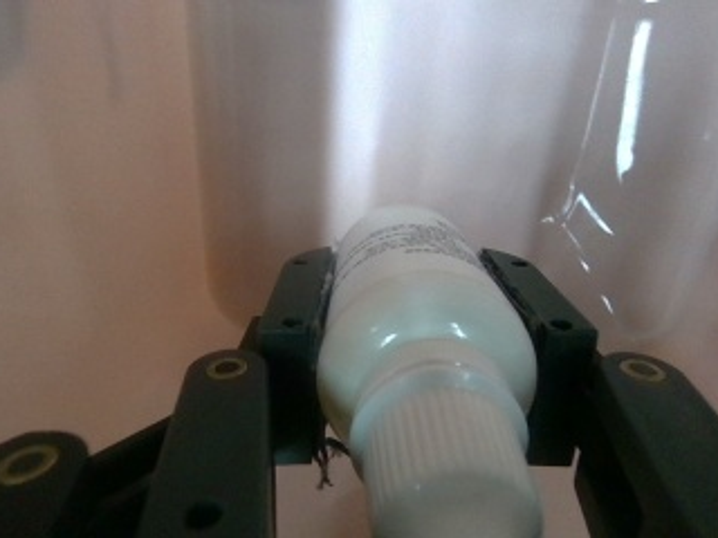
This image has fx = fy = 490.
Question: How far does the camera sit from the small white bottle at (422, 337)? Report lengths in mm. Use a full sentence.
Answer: The distance between the lens and the small white bottle at (422, 337) is 73 millimetres.

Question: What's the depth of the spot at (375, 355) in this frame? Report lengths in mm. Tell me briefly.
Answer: The spot at (375, 355) sits 73 millimetres from the camera.

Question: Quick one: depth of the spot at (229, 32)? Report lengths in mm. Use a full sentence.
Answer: Seen from the camera, the spot at (229, 32) lies at a depth of 118 millimetres.

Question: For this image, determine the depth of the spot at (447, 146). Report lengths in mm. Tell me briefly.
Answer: The spot at (447, 146) sits 128 millimetres from the camera.

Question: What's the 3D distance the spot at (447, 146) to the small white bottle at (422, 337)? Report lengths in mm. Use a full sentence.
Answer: The distance of the spot at (447, 146) from the small white bottle at (422, 337) is about 71 millimetres.

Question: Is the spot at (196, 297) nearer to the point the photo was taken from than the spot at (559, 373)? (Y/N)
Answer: N

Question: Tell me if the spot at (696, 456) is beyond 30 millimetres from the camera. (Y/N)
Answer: Y

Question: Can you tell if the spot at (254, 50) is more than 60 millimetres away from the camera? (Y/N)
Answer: Y

